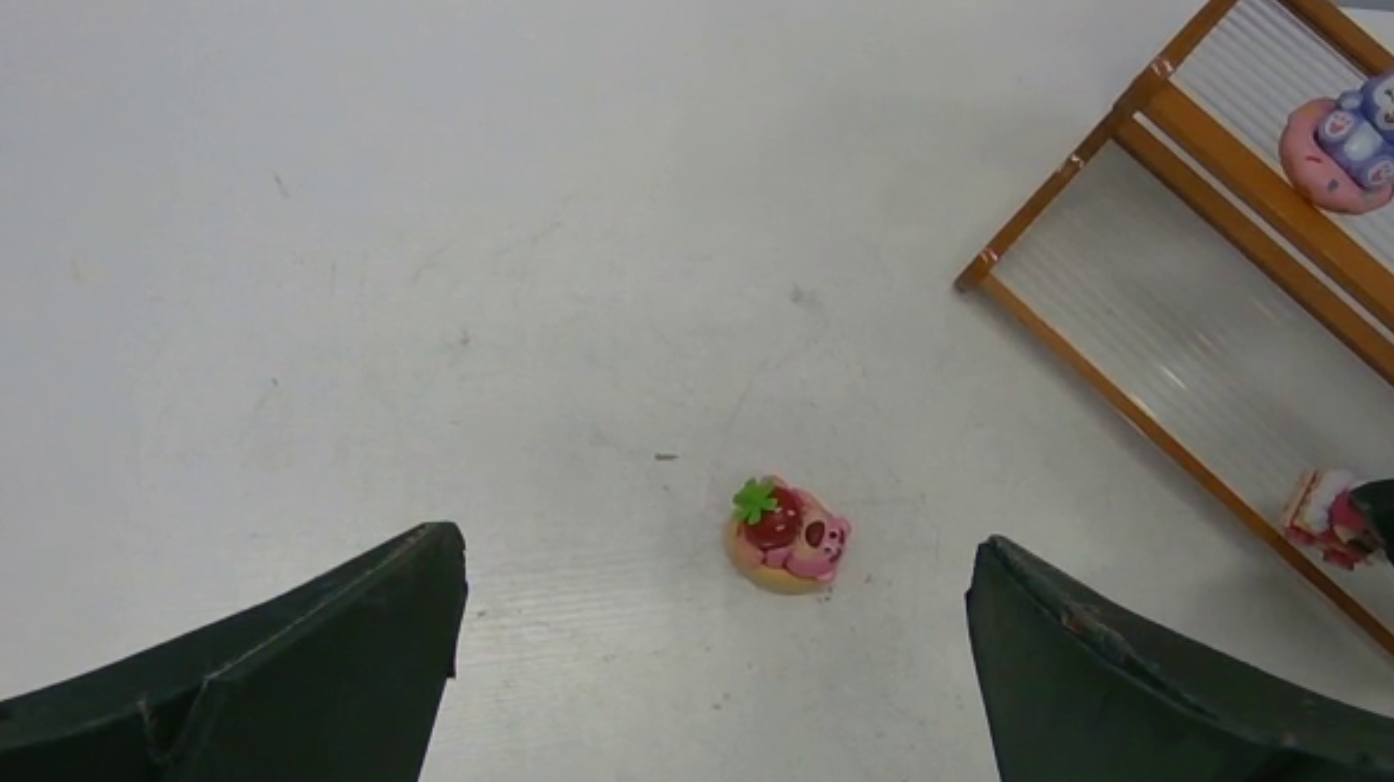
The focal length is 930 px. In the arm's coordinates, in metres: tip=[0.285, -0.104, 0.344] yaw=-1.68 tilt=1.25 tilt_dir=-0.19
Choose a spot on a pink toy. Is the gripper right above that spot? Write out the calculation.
Pink toy: at (783, 539)
Where the gripper would land: (586, 710)
Error right in the image ≈ 0.087 m
Error up in the image ≈ 0.080 m
Image right, in the arm's axes = (cos(yaw), sin(yaw)) = (cos(-1.68), sin(-1.68)) = (-0.109, -0.994)
Image up, in the arm's axes = (-sin(yaw), cos(yaw)) = (0.994, -0.109)
Move = error right · image right + error up · image up = 0.087 · (-0.109, -0.994) + 0.080 · (0.994, -0.109) = (0.070, -0.095) m
Target = tip + move = (0.285, -0.104) + (0.070, -0.095) = (0.355, -0.199) m
Length of the move = √(0.070² + (-0.095)²) = 0.118 m
Lined up (within 0.02 m)? 0.118 ≥ 0.02, so no
